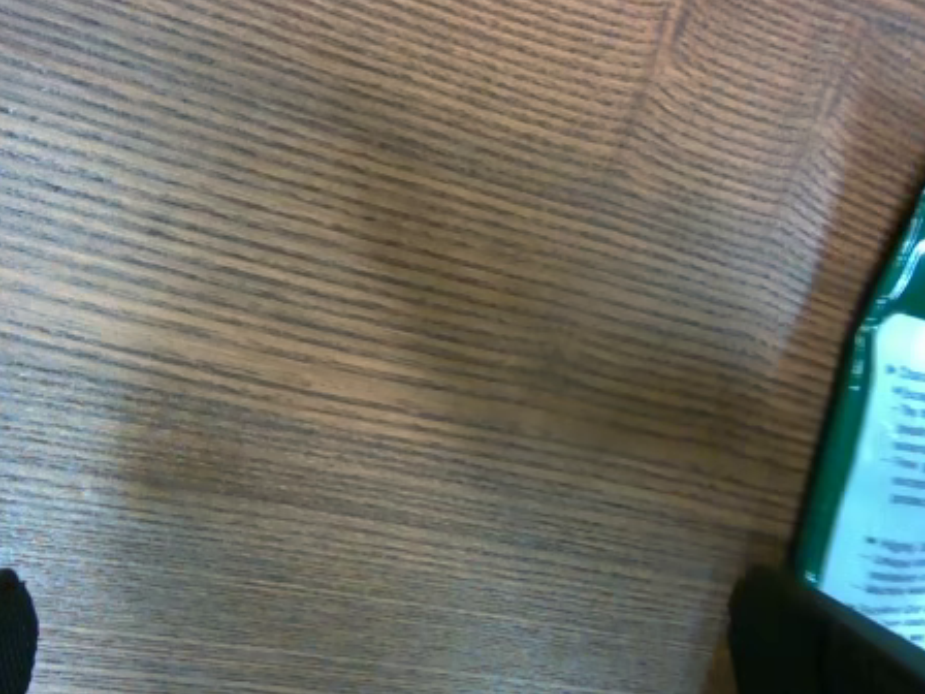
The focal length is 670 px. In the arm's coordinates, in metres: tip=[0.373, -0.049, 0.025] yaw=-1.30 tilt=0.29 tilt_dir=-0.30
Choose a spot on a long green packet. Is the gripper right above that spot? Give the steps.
Long green packet: pixel (921, 533)
Going straight down, the gripper lands at: (347, 500)
Offset right in the picture ~ 0.120 m
Offset up in the picture ~ -0.009 m
Picture right, in the arm's axes = (cos(yaw), sin(yaw)) = (cos(-1.30), sin(-1.30)) = (0.267, -0.964)
Picture up, in the arm's axes = (-sin(yaw), cos(yaw)) = (0.964, 0.267)
Move = offset right * picture right + offset up * picture up = 0.120 * (0.267, -0.964) + (-0.009) * (0.964, 0.267) = (0.023, -0.118) m
Target = tip + move = (0.373, -0.049) + (0.023, -0.118) = (0.396, -0.167) m
Length of the move = sqrt(0.023**2 + (-0.118)**2) = 0.120 m
Lined up (within 0.02 m)? 0.120 >= 0.02, so no
